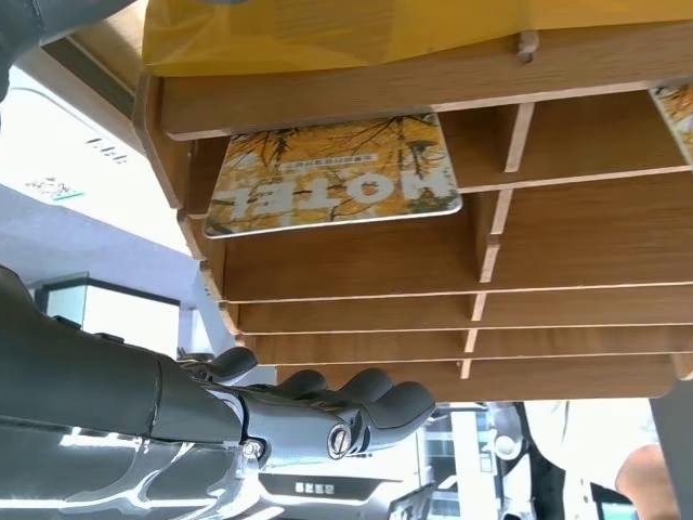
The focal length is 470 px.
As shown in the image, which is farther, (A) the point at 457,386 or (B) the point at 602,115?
(A) the point at 457,386

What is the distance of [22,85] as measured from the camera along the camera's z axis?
0.529 ft

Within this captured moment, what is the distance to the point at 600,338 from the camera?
0.21 metres

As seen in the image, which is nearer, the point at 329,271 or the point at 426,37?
the point at 426,37

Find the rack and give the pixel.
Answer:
(499,294)

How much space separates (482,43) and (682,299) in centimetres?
14.2

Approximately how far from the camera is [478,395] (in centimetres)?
23.6

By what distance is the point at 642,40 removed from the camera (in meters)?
0.12

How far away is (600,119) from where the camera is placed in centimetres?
14.5

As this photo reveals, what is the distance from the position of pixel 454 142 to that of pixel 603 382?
0.15 meters

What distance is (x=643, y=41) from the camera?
0.12 m

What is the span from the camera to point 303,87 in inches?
4.91

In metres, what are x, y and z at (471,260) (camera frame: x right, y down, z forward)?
(0.048, 0.000, 0.184)

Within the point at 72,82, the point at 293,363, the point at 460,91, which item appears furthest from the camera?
the point at 293,363

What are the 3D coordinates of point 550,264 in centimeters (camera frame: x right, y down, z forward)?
(7.5, 0.2, 17.9)

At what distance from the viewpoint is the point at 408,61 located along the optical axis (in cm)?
12.4

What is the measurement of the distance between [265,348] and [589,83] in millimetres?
168

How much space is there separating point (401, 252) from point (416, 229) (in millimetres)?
13
